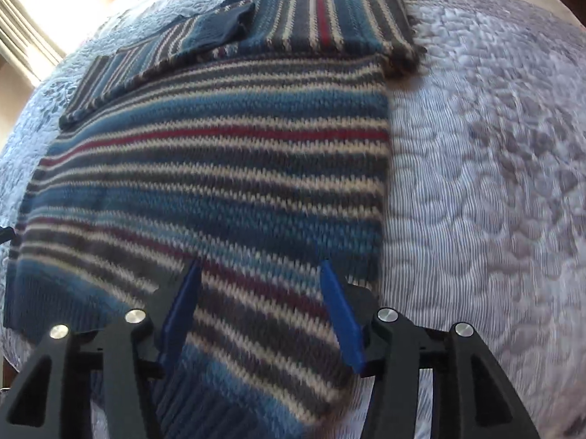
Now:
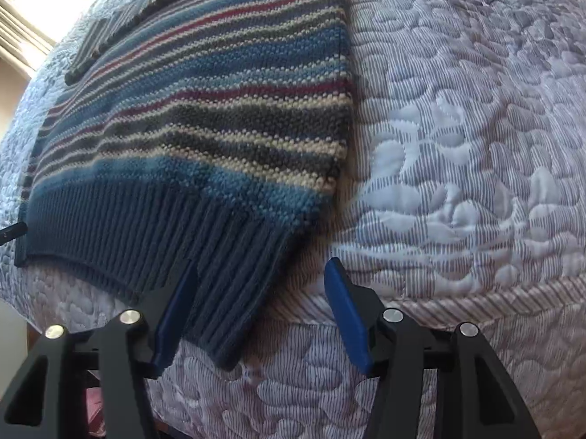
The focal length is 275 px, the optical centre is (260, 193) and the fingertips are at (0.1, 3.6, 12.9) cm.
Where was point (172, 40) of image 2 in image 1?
[171, 145]
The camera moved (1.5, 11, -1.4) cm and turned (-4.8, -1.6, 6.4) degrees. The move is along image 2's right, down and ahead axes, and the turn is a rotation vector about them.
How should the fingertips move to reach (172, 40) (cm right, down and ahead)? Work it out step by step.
Match in image 1: (171, 145)
Lens distortion: too large to triangulate
Depth by eye ≈ 25.2 cm
Right of the camera ≈ -9.5 cm
Down from the camera ≈ -16.6 cm
Offset = (right, down, depth) - fingertips = (-9.5, -16.6, 25.2) - (0.1, 3.6, 12.9) = (-9.6, -20.2, 12.3) cm
Between the fingers? no
